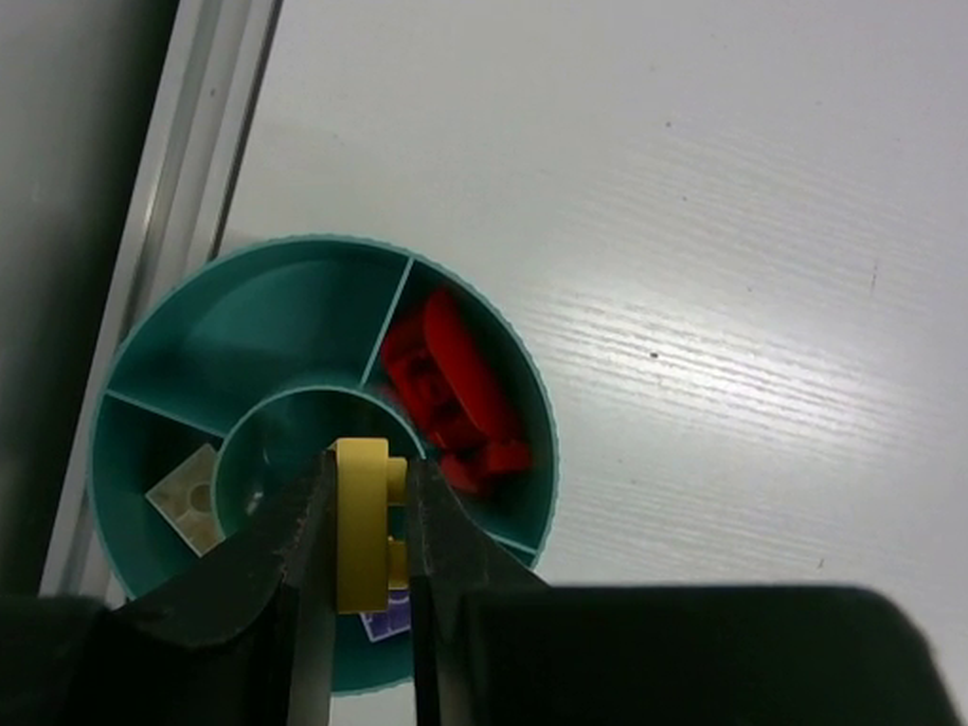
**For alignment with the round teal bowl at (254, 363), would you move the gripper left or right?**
left

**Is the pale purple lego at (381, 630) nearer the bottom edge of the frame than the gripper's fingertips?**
yes

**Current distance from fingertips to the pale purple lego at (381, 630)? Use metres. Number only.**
0.127

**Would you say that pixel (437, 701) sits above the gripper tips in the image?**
no

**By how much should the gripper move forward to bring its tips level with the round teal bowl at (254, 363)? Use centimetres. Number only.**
11.4

